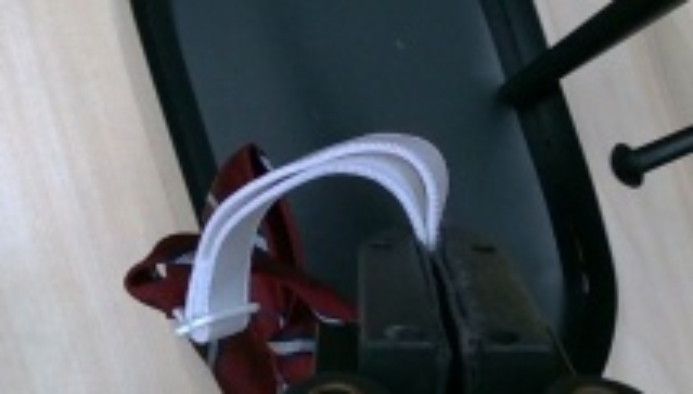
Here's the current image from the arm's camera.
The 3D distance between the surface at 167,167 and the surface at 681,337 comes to 24.4 cm.
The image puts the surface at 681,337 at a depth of 32.2 cm.
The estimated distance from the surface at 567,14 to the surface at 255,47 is 14.3 cm.
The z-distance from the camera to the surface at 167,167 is 30.4 cm.
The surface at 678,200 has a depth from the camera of 32.6 cm.
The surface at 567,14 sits 32.6 cm from the camera.
